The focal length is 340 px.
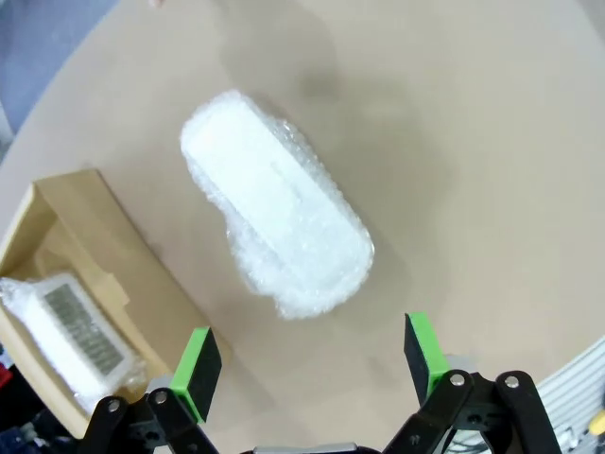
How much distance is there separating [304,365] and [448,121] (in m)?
0.265

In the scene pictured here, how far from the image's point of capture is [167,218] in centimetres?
31.0

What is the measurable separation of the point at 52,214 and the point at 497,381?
1.322ft

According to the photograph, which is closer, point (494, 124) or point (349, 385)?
point (494, 124)

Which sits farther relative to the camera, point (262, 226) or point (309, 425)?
point (309, 425)

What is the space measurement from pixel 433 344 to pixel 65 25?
6.340 ft

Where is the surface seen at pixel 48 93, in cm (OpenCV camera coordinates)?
(-30.1, -16.2, 29.5)

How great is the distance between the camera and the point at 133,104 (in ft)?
0.936

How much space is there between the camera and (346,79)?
257 millimetres

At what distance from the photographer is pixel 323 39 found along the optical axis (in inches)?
9.86

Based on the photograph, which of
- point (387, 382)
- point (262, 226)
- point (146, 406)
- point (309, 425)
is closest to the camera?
point (146, 406)

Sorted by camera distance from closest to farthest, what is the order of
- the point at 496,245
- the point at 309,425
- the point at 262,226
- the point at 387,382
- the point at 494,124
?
the point at 262,226 → the point at 494,124 → the point at 496,245 → the point at 387,382 → the point at 309,425

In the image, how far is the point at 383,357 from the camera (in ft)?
1.040

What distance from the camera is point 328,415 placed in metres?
0.346

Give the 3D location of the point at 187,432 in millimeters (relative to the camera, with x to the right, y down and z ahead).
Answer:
(-35, 57, 83)

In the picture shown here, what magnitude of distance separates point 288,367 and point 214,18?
342mm

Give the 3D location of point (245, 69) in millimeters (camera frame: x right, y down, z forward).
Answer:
(-53, -138, 265)

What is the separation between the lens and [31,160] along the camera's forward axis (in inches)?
12.53

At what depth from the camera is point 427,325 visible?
131mm

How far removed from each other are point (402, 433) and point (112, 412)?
0.089 m

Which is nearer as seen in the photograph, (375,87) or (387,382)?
(375,87)

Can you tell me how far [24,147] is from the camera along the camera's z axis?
31.7 centimetres

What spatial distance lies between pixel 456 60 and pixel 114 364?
1.464ft
